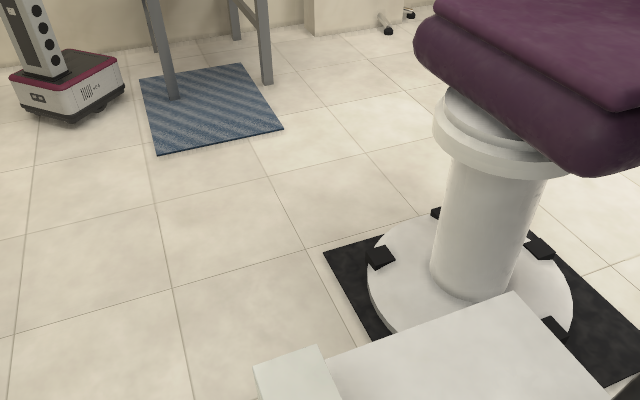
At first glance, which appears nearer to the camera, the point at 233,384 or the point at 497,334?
the point at 497,334

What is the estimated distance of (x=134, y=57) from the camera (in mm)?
3190

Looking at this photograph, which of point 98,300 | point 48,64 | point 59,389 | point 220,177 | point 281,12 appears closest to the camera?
point 59,389

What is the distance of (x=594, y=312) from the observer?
1.535 meters

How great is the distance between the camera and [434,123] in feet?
4.023

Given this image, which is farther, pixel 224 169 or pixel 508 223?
pixel 224 169

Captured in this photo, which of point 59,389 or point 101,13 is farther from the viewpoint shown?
point 101,13

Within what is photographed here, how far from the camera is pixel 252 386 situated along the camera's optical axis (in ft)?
4.467

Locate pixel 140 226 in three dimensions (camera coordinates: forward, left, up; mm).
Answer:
(1890, 725, -107)

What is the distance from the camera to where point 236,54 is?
3.215 meters

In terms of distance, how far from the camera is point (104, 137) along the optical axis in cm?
240.9

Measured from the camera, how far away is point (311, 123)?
250.0 cm

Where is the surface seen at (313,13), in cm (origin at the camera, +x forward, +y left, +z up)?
(335.2, 4.7, 133.5)

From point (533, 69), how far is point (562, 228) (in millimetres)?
1071

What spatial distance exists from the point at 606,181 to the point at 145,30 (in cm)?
296.9

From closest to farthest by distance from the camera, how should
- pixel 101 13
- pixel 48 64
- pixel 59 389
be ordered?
pixel 59 389 → pixel 48 64 → pixel 101 13

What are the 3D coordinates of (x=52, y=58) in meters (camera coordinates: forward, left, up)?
(2.331, 1.331, 0.704)

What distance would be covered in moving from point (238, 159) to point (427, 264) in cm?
107.3

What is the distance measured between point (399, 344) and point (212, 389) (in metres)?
0.823

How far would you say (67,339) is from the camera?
1.488 meters

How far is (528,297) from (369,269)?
1.709ft

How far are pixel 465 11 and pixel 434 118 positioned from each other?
0.271m

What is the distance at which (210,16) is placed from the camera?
11.063 feet
